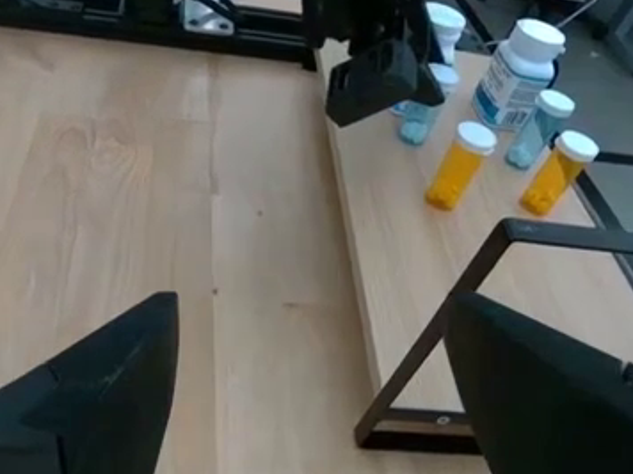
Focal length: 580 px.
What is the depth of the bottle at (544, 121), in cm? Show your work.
Physical size ≈ 6.4 cm
Edges: (519, 167), (561, 93)
Size in the image = √((561 − 519)² + (167 − 93)²) = 85 px
Depth = focal length × physical size ÷ size in the image = 580 × 6.4 ÷ 85 = 43.7 cm
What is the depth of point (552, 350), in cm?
7.7
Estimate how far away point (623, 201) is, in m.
1.999
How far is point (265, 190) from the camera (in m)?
0.458
